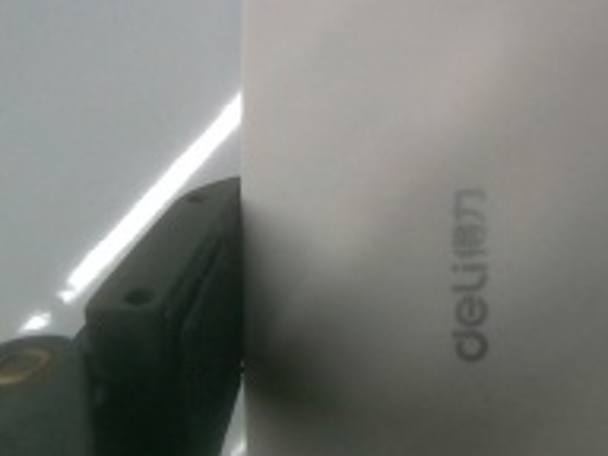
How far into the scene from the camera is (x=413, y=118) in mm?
91

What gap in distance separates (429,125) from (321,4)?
22 mm

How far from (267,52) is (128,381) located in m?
0.046

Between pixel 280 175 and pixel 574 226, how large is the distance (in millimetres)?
40

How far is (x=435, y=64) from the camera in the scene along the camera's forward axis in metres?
0.091

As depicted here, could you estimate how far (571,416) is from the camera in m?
0.089

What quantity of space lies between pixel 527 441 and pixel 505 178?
35 mm

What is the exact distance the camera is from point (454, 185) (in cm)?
9.0

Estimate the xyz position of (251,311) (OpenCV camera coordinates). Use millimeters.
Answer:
(-7, 11, 95)

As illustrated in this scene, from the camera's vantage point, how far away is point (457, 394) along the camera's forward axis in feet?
0.298

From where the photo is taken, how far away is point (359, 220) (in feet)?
0.303

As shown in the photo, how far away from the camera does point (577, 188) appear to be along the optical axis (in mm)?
88

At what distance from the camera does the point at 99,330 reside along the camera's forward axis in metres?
0.072

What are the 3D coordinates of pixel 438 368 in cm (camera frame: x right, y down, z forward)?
(1.8, 1.9, 9.1)

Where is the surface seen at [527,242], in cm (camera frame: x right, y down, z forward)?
(3.0, 0.2, 8.9)

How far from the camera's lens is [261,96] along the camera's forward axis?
0.094 meters
